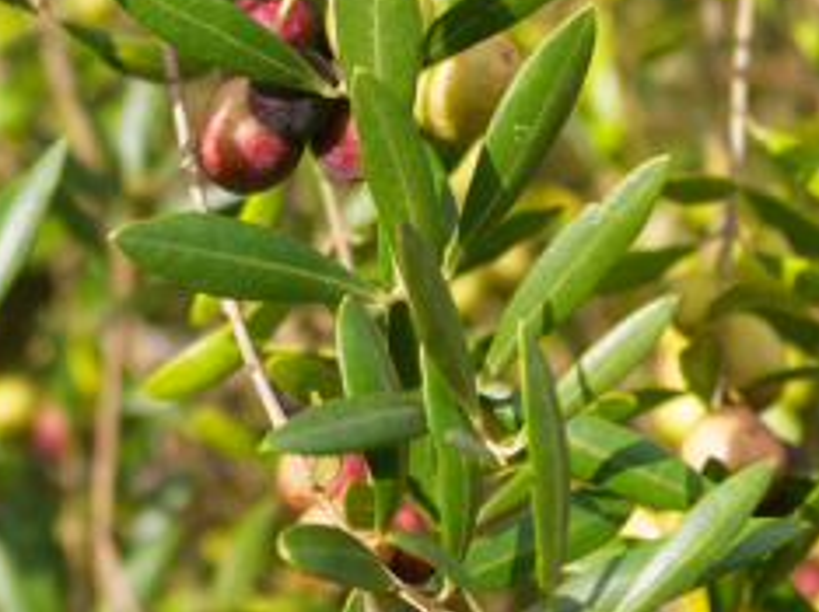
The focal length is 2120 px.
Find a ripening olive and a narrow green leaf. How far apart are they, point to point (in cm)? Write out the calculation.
Ripening olive: at (243, 145), depth: about 37.2 cm
Narrow green leaf: at (236, 260), depth: about 35.0 cm
Difference across the image: about 1.9 cm
Depth difference = 37.2 - 35.0 = 2.2 cm
Distance = sqrt(difference across the image^2 + depth difference^2) = sqrt(1.9^2 + 2.2^2) = 2.9 cm
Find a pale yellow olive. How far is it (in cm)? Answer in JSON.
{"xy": [467, 92], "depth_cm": 39.0}
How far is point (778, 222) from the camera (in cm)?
48.6
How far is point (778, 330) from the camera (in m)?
0.463
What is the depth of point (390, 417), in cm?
33.6
